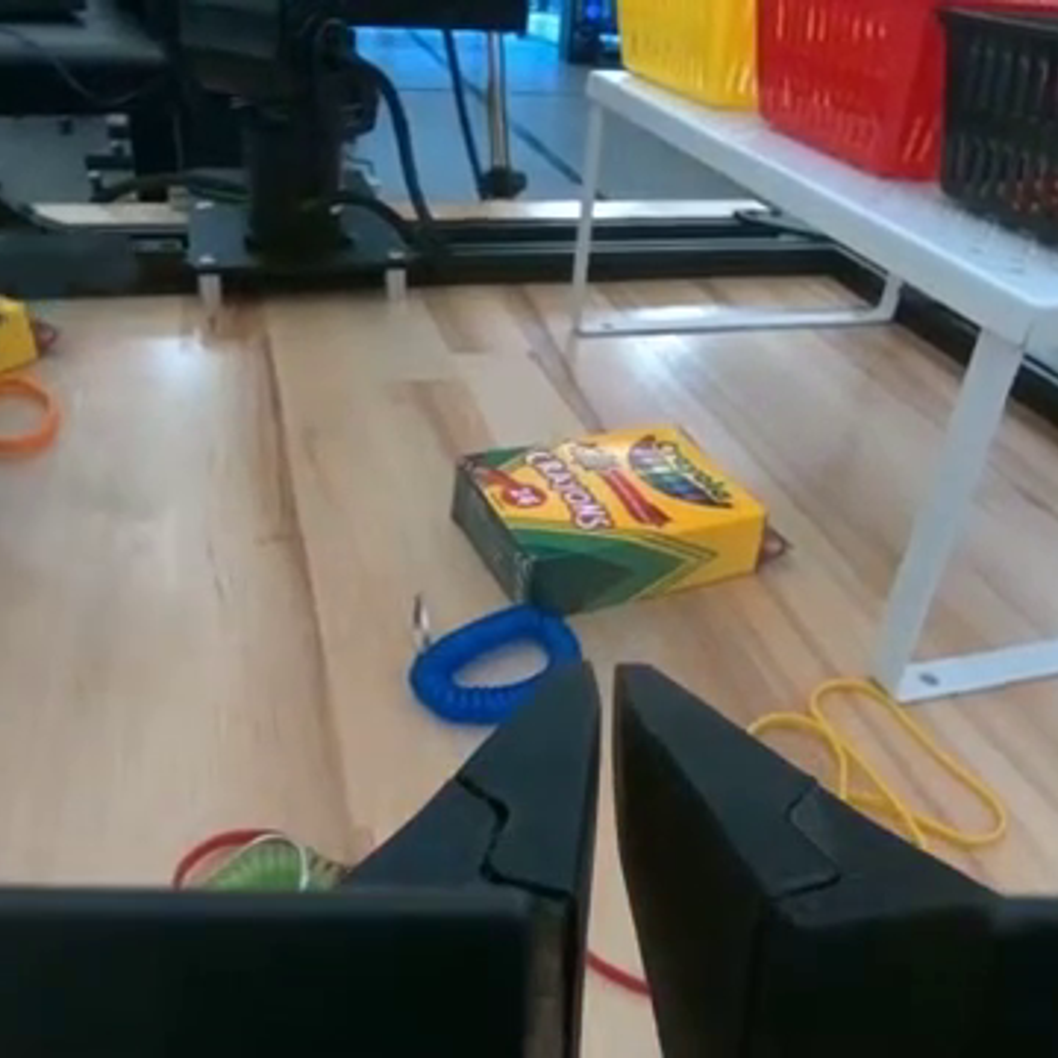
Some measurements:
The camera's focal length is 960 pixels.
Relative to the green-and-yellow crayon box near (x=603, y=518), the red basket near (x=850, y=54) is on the right in the image.
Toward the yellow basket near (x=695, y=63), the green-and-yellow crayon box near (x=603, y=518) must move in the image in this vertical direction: up.
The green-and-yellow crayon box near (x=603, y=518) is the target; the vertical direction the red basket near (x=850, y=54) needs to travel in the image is down.
